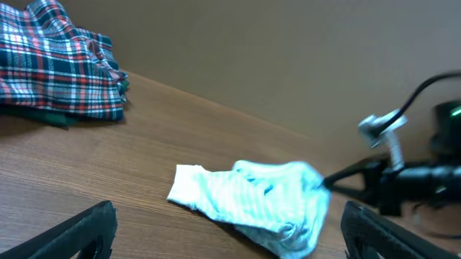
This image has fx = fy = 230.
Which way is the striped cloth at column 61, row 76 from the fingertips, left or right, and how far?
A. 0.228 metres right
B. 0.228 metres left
B
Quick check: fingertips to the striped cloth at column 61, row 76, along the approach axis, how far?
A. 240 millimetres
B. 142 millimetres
A
